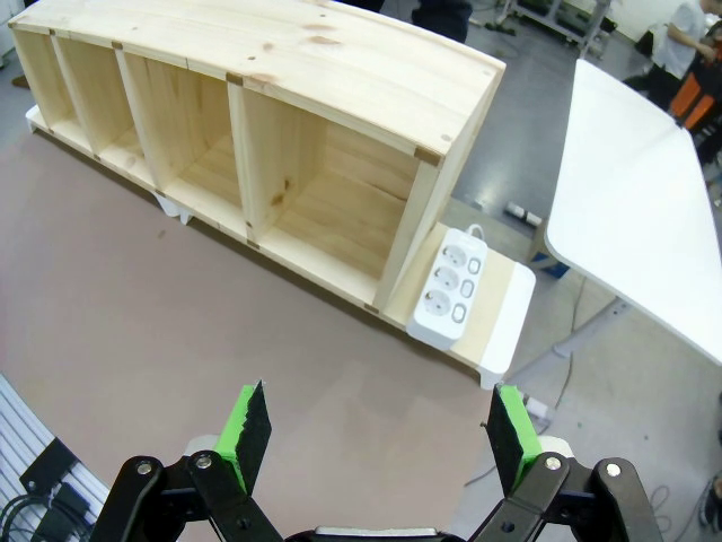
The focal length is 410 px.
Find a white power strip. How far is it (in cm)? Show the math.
Location: (449, 285)
Edges: (426, 280), (473, 300)
Apparent span = sqrt((473 - 426)^2 + (300 - 280)^2) = 51 px
True span ≈ 6.9 cm
Depth = focal length * true span / apparent span = 410 * 6.9 / 51 = 55.5 cm
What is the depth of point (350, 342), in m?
0.578
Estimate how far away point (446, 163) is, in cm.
34.2
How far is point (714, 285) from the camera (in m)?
0.801
